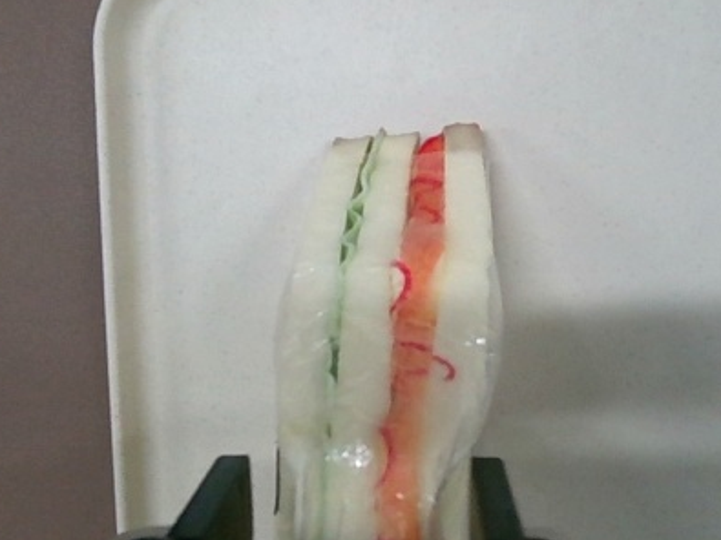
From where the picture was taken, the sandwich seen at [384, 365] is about 0.154 m away.
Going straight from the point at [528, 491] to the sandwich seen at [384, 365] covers 0.097 m.
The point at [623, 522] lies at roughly 0.218 m from the camera.
